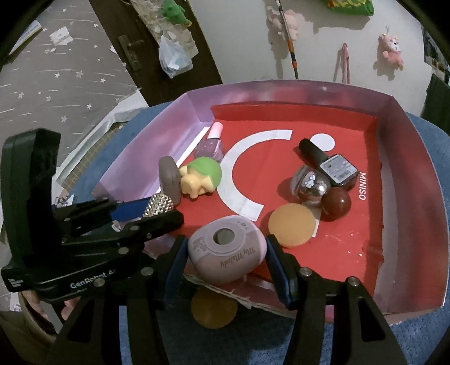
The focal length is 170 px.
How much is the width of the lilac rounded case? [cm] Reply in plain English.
The lilac rounded case: about 4.8 centimetres.
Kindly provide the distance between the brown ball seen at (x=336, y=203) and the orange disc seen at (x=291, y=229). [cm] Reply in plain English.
About 4.3 centimetres, straight-line.
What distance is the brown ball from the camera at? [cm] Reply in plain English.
I'd say 11.7 centimetres.
